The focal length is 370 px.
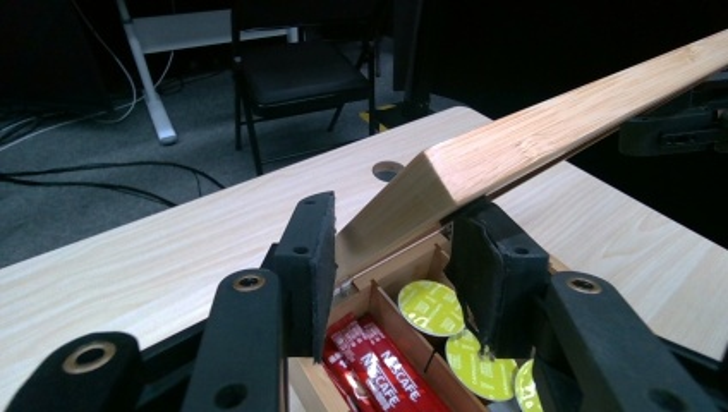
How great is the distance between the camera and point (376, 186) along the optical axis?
497 mm

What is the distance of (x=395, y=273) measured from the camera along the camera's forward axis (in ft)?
0.999

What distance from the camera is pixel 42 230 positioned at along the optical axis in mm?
1187

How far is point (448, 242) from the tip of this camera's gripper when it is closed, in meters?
0.228

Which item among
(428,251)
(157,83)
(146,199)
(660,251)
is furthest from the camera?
(157,83)

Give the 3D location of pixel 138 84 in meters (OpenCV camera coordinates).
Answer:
(-1.102, -0.592, 1.806)

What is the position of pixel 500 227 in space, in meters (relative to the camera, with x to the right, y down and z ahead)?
(0.031, 0.005, 0.085)

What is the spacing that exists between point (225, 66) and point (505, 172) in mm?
2424

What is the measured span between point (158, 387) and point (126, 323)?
32.8 centimetres

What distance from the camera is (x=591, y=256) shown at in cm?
42.8

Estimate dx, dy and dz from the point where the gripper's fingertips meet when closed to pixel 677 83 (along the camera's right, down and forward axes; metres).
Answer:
(0.118, -0.057, 0.037)

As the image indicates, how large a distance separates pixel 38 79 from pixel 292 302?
1.910 m

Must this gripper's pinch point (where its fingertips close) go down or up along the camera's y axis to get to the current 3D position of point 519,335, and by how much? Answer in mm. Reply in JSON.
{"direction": "down", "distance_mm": 20}

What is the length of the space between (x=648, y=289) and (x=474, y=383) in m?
0.283

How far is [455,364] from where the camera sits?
24.7cm

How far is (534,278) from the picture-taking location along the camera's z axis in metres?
0.075

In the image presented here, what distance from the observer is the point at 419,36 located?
1.481 m

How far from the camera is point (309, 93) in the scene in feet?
3.768

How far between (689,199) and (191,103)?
6.378 feet

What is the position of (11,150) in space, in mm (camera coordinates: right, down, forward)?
(-1410, -224, 1480)

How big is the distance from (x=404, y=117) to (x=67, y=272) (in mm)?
1515

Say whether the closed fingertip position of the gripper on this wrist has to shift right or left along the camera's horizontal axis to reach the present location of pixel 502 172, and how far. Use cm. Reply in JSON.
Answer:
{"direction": "right", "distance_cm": 2.3}

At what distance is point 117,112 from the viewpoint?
173.0 centimetres

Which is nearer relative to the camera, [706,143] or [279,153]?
[706,143]

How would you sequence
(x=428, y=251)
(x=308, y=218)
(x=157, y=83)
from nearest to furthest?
1. (x=308, y=218)
2. (x=428, y=251)
3. (x=157, y=83)

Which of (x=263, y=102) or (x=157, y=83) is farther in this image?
(x=157, y=83)

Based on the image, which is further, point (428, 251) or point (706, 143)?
point (428, 251)
